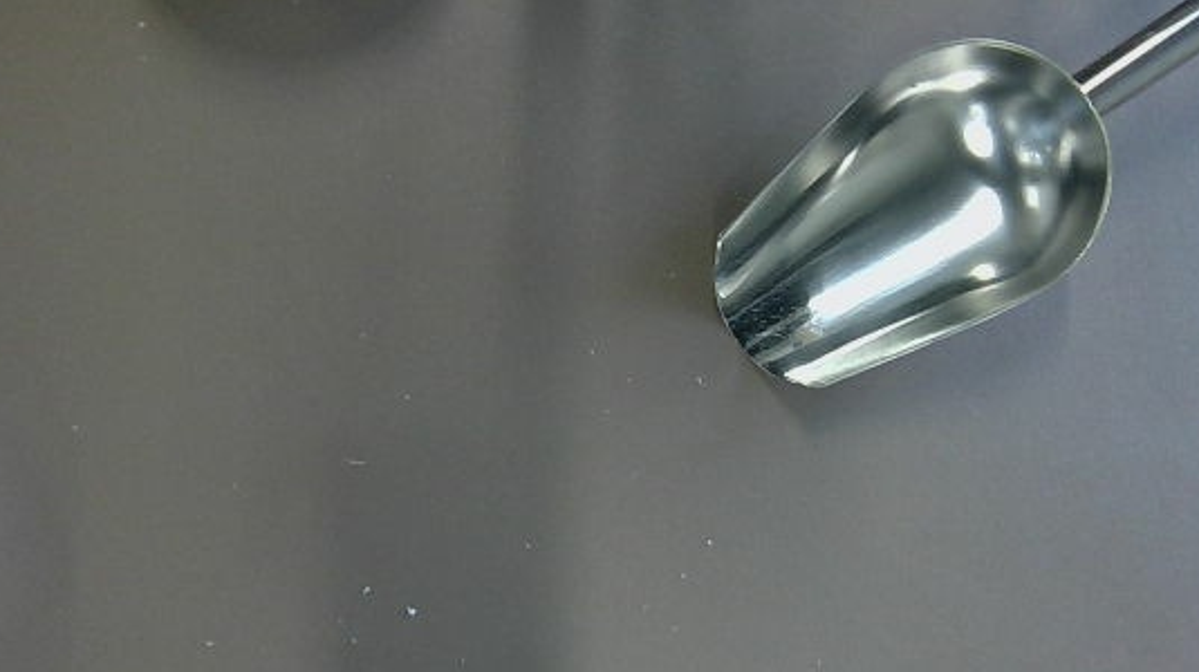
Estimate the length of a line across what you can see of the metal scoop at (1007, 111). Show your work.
Physical size ≈ 8.3 cm
Edges: (961, 42), (1091, 236)
Size in pixels = √((1091 - 961)² + (236 - 42)²) = 234 px
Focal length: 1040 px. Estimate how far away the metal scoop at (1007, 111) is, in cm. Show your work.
Distance from the camera = focal length × physical size / size in pixels = 1040 × 8.3 / 234 = 36.9 cm
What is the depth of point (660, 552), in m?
0.40
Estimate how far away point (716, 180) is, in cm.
40.9
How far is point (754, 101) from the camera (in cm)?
41.1
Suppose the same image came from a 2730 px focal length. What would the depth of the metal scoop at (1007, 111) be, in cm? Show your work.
Distance from the camera = focal length × physical size / size in pixels = 2730 × 8.3 / 234 = 96.8 cm
